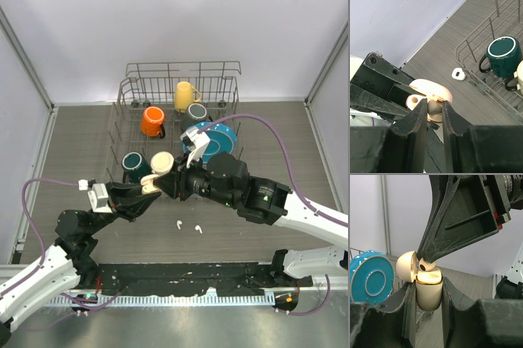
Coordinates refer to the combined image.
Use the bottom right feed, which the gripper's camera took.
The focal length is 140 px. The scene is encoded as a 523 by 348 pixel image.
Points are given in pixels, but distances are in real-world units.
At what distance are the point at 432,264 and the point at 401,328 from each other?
0.076 meters

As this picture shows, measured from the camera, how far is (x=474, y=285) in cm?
69.8

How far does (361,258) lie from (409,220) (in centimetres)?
55.7

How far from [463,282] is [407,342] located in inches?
25.91

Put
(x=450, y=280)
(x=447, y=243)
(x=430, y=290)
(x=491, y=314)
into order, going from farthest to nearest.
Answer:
1. (x=450, y=280)
2. (x=447, y=243)
3. (x=430, y=290)
4. (x=491, y=314)

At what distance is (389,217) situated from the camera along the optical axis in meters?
0.920

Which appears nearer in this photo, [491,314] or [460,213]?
[491,314]

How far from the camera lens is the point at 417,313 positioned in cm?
50.5

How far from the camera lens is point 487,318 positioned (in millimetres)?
33

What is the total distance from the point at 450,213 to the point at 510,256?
71.0 centimetres

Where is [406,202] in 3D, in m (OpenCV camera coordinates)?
(-0.180, -0.354, 0.840)

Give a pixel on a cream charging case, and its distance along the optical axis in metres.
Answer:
[429,292], 0.106 metres

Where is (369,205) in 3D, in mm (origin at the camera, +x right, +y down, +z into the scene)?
(-381, -321, 794)

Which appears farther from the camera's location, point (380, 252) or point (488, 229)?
point (380, 252)

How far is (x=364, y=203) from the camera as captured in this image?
76.1 cm

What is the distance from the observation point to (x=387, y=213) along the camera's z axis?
2.978 feet

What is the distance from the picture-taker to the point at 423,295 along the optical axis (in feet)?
0.353

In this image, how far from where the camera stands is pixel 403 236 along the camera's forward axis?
936mm
